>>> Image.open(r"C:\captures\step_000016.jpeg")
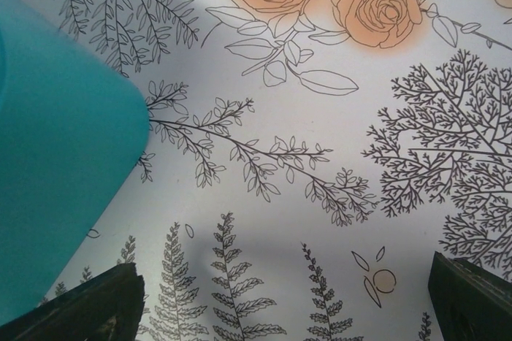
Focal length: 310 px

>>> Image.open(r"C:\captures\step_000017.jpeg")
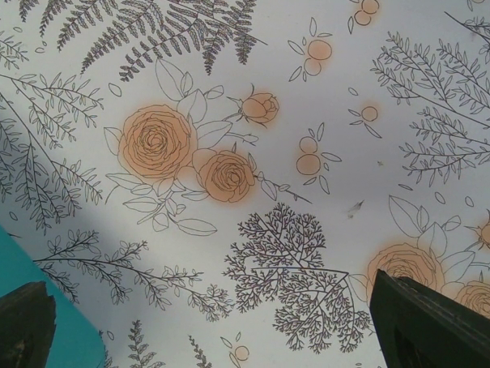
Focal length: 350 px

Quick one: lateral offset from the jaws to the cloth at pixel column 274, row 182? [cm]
right: 2.7 cm
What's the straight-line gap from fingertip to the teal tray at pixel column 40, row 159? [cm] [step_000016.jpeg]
7.5 cm
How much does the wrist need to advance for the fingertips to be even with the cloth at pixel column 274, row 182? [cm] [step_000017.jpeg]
9.1 cm
